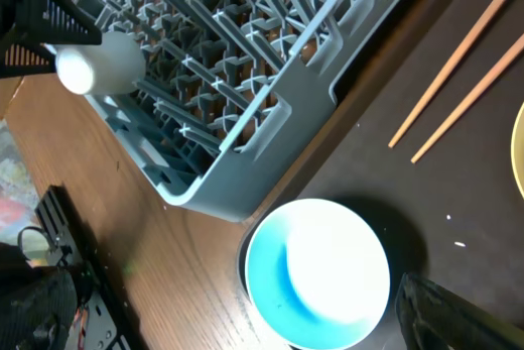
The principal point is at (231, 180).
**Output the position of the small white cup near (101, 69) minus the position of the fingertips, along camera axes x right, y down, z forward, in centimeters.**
(-14.2, -15.6, 26.0)

